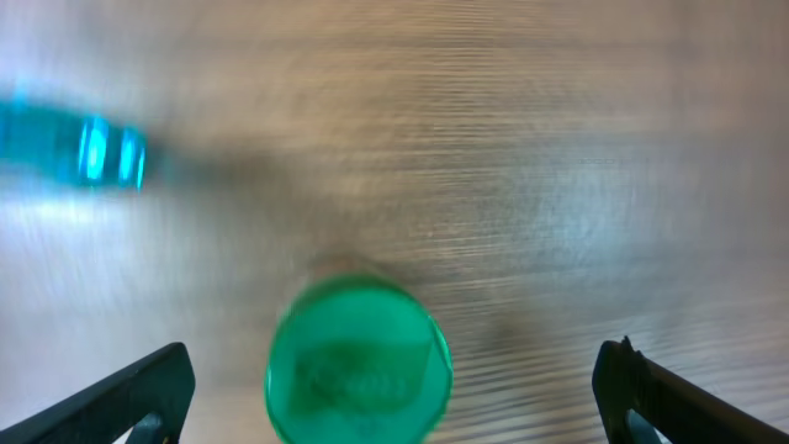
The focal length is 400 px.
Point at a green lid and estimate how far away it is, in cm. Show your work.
Position in the image: (358, 384)
Endpoints: (269, 358), (450, 358)
Size in pixels = 450 − 269 = 181 px
Real size ≈ 6.2 cm
Depth = focal length × real size / size in pixels = 400 × 6.2 / 181 = 13.7 cm
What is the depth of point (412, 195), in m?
0.22
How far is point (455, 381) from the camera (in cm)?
23.3
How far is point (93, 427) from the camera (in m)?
0.07
